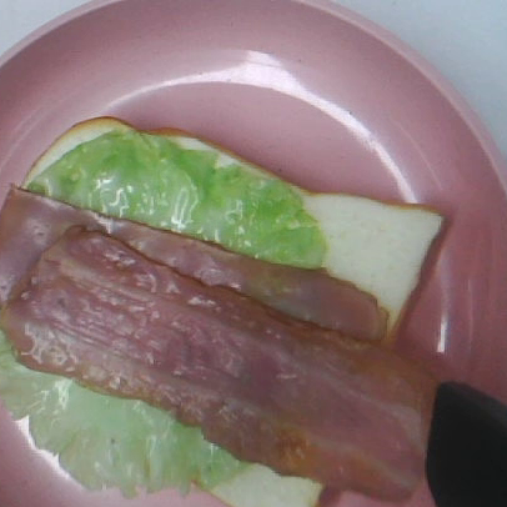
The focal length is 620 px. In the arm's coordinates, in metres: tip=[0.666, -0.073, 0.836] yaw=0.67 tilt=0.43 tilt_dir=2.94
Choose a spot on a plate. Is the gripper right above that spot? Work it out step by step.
Plate: at (299, 86)
Spot straight below the gripper: (240, 373)
Gap right in the image ~ 0.013 m
Gap up in the image ~ 0.093 m
Image right, in the arm's axes = (cos(yaw), sin(yaw)) = (cos(0.67), sin(0.67)) = (0.784, 0.621)
Image up, in the arm's axes = (-sin(yaw), cos(yaw)) = (-0.621, 0.784)
Move = gap right * image right + gap up * image up = 0.013 * (0.784, 0.621) + 0.093 * (-0.621, 0.784) = (-0.048, 0.081) m
New position = tip + move = (0.666, -0.073) + (-0.048, 0.081) = (0.618, 0.008) m
Distance to move = sqrt((-0.048)**2 + 0.081**2) = 0.094 m
Lined up (within 0.02 m)? 0.094 >= 0.02, so no
